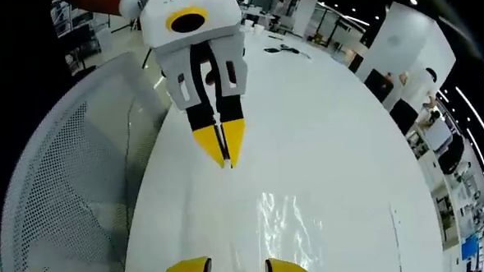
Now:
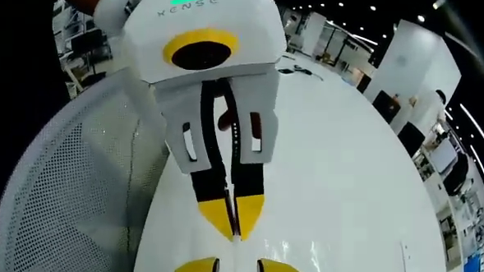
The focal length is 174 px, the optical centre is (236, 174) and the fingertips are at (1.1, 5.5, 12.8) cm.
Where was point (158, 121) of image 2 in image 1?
[150, 98]
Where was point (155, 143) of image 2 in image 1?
[148, 119]
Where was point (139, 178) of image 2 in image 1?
[134, 153]
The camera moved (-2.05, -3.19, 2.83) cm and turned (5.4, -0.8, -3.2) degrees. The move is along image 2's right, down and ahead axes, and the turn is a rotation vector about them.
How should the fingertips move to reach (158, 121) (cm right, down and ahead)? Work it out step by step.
Match in image 1: (150, 98)
Lens distortion: too large to triangulate
Estimated depth ~ 27.9 cm
Right of the camera ~ -14.2 cm
Down from the camera ~ -9.6 cm
From the fingertips = (right, down, depth) - fingertips = (-14.2, -9.6, 27.9) - (1.1, 5.5, 12.8) = (-15.3, -15.1, 15.1) cm
Would closing now pinch that exact spot? no
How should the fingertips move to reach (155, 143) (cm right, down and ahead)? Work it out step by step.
Match in image 1: (148, 119)
Lens distortion: too large to triangulate
Estimated depth ~ 27.4 cm
Right of the camera ~ -14.1 cm
Down from the camera ~ -5.4 cm
From the fingertips = (right, down, depth) - fingertips = (-14.1, -5.4, 27.4) - (1.1, 5.5, 12.8) = (-15.2, -10.9, 14.6) cm
Would closing now pinch that exact spot? no
